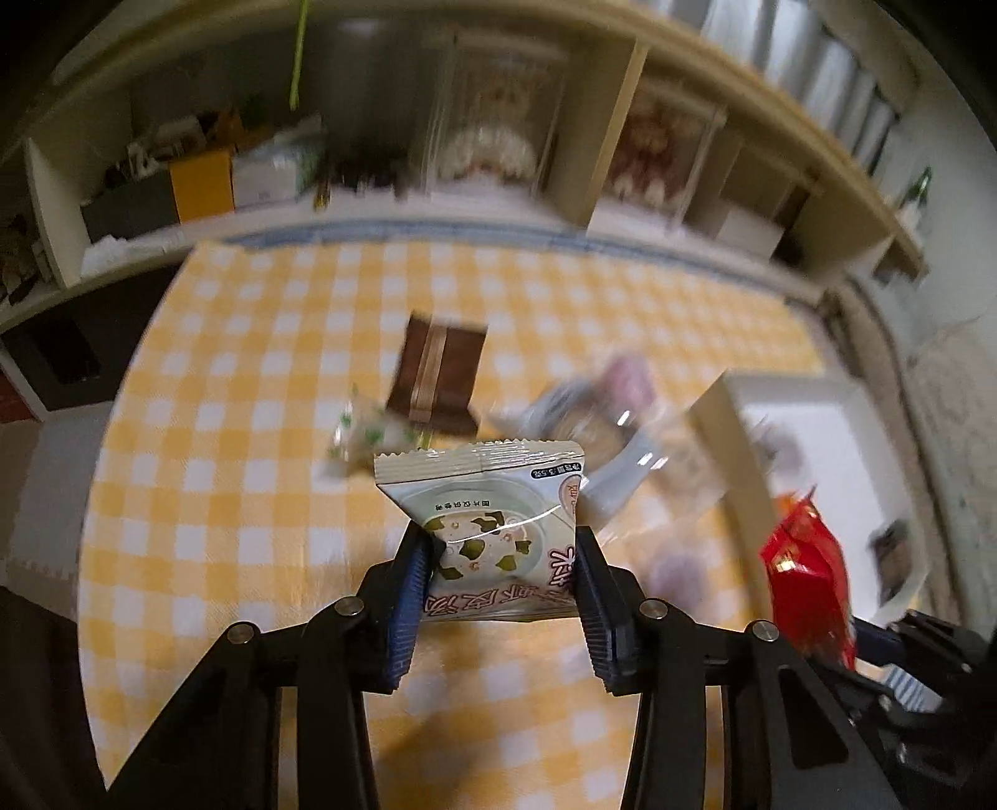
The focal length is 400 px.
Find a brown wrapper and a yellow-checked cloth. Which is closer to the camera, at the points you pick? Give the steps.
Brown wrapper: at (441, 356), depth: about 25.6 cm
Yellow-checked cloth: at (216, 518), depth: about 17.2 cm
Depths: 17.2 < 25.6
Closer to the camera: yellow-checked cloth
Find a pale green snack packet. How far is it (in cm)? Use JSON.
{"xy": [496, 505], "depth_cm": 10.3}
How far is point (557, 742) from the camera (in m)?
0.16
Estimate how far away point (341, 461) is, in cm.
21.3
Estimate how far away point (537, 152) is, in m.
0.39
